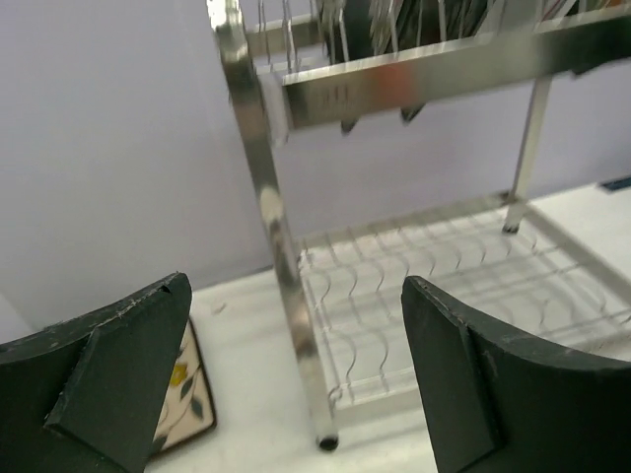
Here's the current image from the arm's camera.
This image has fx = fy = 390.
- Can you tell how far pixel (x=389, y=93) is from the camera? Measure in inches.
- about 8.6 inches
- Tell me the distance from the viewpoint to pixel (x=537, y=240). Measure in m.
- about 0.617 metres
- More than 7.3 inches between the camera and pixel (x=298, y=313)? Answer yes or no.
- yes
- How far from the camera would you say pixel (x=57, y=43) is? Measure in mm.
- about 434 millimetres
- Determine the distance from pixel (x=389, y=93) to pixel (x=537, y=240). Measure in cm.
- about 51.9 centimetres
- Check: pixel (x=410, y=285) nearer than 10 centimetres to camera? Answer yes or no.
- no
